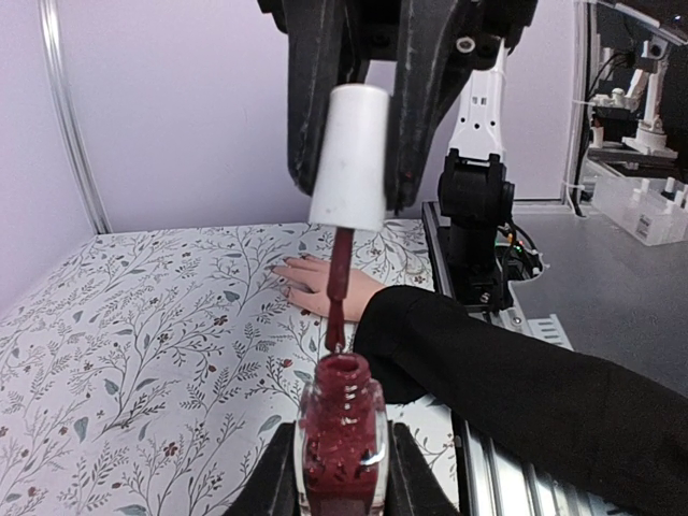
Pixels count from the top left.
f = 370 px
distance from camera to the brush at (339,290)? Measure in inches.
3.2
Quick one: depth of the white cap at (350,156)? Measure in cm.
7.1
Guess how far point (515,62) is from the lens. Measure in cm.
50.7
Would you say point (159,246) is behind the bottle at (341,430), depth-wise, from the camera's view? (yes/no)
yes
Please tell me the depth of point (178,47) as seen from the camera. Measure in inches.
21.6
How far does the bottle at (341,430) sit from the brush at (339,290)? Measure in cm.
3.0
